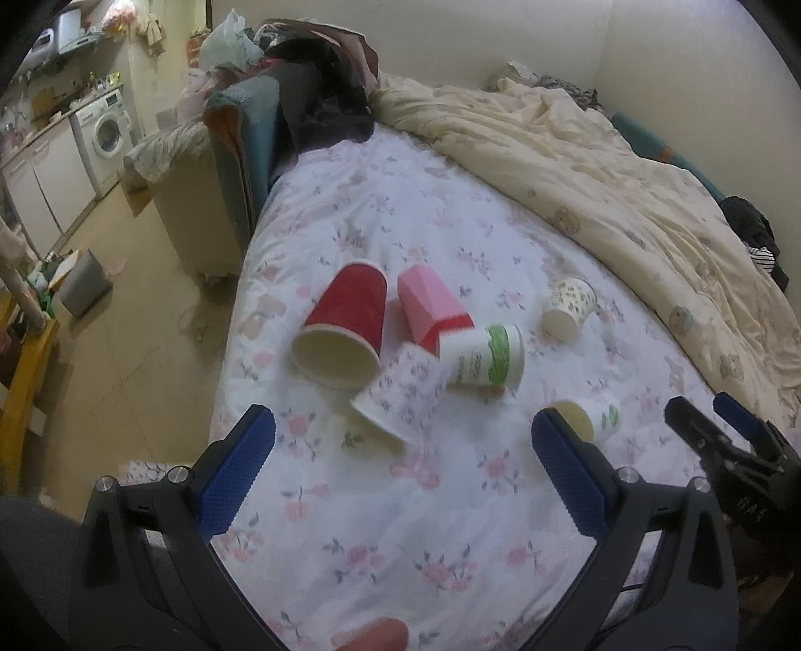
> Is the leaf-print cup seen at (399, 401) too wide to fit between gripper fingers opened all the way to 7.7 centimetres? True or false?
false
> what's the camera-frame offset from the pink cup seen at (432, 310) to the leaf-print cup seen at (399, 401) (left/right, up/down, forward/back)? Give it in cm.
3.2 centimetres to the left, 7.3 centimetres down and 7.1 centimetres back
